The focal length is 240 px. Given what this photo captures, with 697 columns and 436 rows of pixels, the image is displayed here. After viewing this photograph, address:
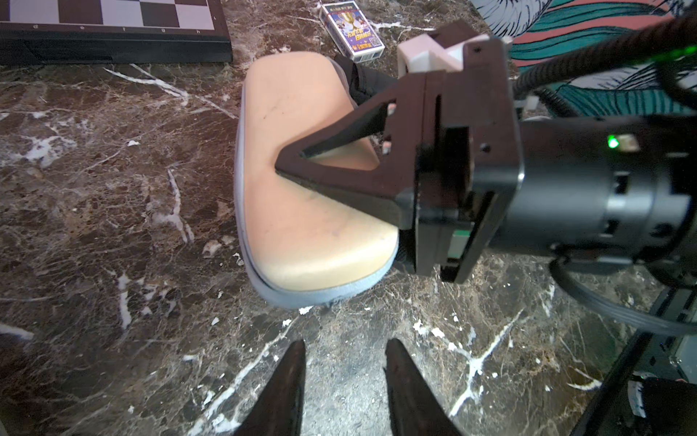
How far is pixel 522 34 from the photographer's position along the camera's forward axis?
1.758 feet

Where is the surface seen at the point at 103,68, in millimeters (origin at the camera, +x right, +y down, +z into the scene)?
(-244, -138, 249)

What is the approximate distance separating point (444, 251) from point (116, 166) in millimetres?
284

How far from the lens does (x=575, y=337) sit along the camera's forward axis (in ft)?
1.029

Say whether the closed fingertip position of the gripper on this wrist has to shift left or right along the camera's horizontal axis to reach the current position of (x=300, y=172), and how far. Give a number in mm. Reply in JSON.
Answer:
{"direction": "left", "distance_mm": 21}

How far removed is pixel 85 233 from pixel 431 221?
0.884ft

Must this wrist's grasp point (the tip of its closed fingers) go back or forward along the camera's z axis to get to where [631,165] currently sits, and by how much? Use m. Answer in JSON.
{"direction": "back", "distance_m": 0.022}

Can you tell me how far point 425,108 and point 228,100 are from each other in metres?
0.258

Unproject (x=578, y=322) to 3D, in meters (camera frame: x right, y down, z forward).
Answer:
(0.312, 0.137, 0.322)

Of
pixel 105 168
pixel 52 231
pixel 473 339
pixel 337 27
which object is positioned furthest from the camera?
pixel 337 27

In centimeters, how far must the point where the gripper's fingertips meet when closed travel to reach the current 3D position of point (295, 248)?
4.2

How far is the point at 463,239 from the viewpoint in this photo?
9.3 centimetres

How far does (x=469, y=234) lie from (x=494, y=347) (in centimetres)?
26.4

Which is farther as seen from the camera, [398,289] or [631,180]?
[398,289]

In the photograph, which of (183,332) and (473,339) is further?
(473,339)

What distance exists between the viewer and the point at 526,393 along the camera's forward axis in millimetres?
269

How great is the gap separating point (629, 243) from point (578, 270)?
16mm

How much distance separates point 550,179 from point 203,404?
254mm

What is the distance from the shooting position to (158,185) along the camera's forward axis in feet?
0.753

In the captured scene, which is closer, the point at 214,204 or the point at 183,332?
the point at 183,332

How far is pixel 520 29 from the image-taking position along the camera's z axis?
0.534 metres

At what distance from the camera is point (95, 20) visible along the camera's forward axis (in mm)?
233

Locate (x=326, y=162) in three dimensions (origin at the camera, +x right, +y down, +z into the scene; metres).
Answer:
(-0.008, -0.025, 0.129)

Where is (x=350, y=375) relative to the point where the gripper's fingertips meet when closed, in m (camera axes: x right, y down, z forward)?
(0.008, 0.091, 0.129)

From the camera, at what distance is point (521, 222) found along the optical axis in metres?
0.084

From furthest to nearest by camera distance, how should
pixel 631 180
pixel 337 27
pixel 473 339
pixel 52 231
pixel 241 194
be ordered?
pixel 337 27, pixel 473 339, pixel 52 231, pixel 241 194, pixel 631 180

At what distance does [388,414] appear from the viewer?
0.223 m
